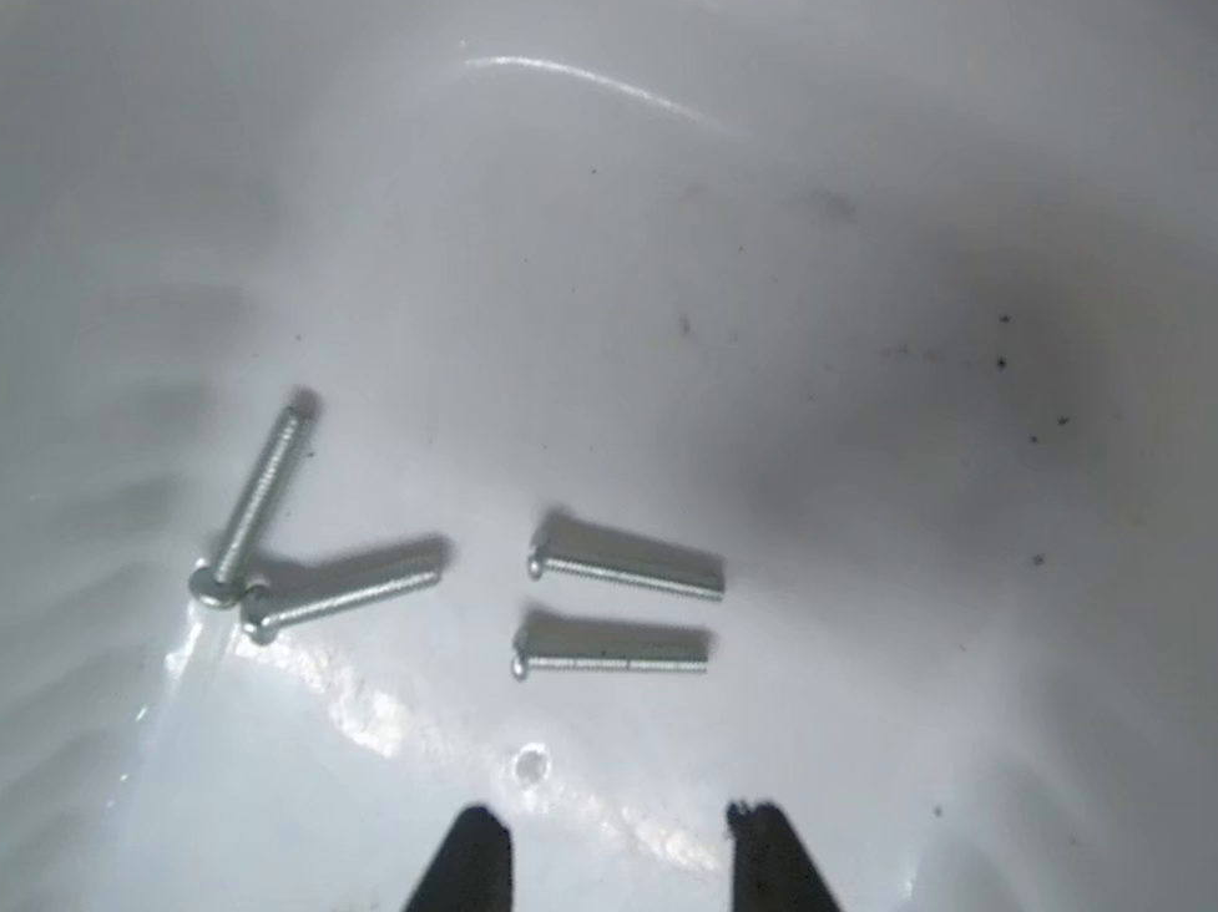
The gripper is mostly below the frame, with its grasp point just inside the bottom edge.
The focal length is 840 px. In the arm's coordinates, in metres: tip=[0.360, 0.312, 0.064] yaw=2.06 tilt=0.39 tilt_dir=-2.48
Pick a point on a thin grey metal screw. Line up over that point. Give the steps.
Thin grey metal screw: pixel (222, 577)
Where the gripper would land: (597, 680)
Error right in the picture ≈ -0.065 m
Error up in the picture ≈ 0.016 m
Picture right, in the arm's axes = (cos(yaw), sin(yaw)) = (cos(2.06), sin(2.06)) = (-0.470, 0.883)
Picture up, in the arm's axes = (-sin(yaw), cos(yaw)) = (-0.883, -0.470)
Move = error right * picture right + error up * picture up = -0.065 * (-0.470, 0.883) + 0.016 * (-0.883, -0.470) = (0.016, -0.065) m
New position = tip + move = (0.360, 0.312) + (0.016, -0.065) = (0.376, 0.247) m
Length of the move = sqrt(0.016^2 + (-0.065)^2) = 0.067 m
Lined up to begin with (within 0.02 m)? 0.067 >= 0.02, so no
